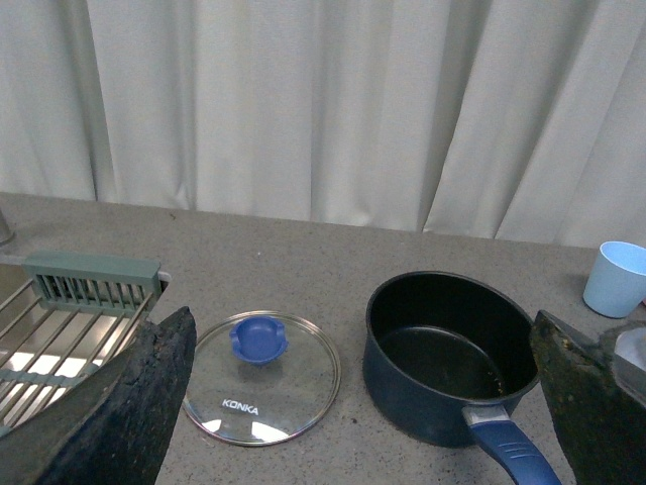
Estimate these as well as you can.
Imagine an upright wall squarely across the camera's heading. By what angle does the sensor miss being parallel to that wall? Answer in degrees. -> 32 degrees
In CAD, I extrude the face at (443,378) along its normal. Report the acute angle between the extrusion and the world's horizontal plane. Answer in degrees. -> 87 degrees
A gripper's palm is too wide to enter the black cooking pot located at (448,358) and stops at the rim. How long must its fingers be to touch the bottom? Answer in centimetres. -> 8.5 centimetres
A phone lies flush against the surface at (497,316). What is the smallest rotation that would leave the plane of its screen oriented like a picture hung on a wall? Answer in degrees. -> 2 degrees
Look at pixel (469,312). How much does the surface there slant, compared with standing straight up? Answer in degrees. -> 1 degree
